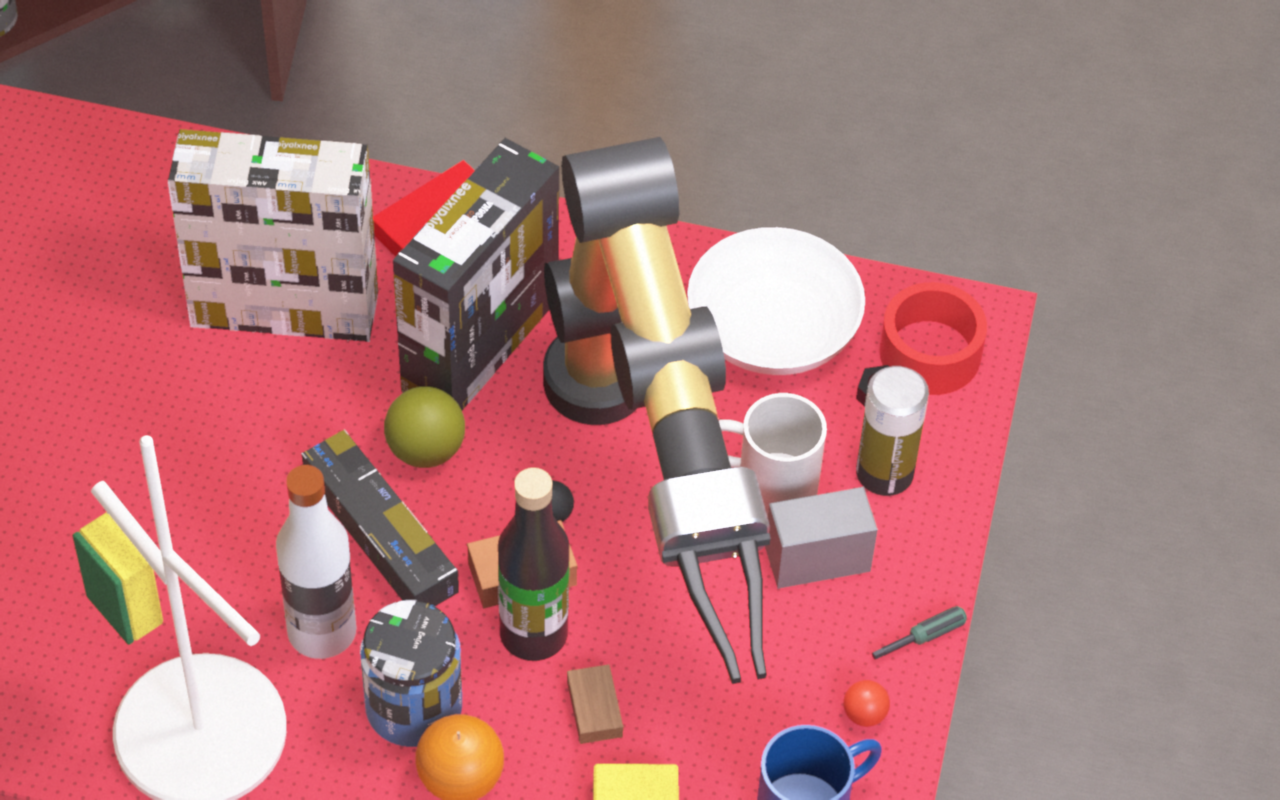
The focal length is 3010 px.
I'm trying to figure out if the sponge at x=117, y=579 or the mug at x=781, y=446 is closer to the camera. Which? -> the sponge
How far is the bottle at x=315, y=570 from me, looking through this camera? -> 249cm
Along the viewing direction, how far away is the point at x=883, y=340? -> 278cm
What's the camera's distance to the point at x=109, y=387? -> 276cm
